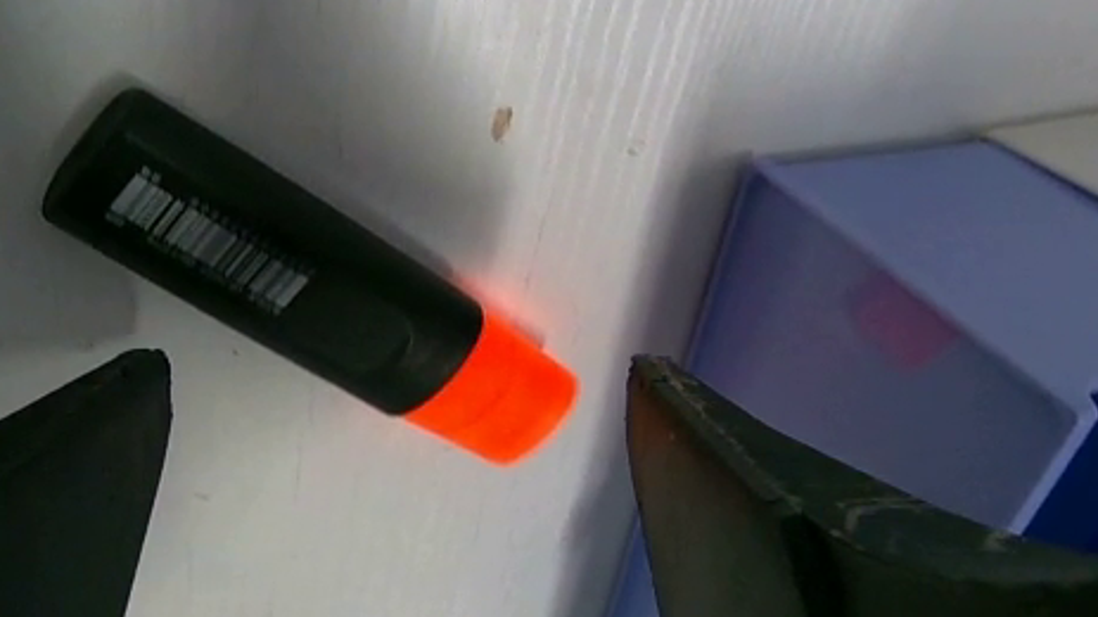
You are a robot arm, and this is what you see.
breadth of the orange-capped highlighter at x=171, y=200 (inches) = 1.0
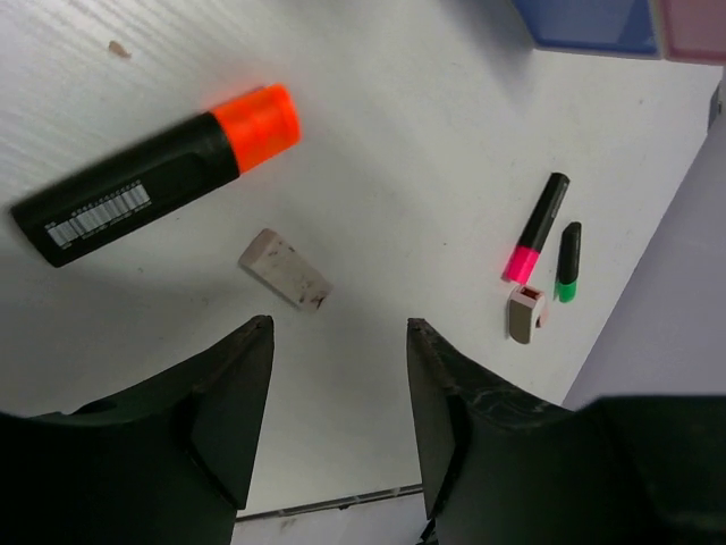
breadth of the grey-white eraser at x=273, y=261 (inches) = 0.8
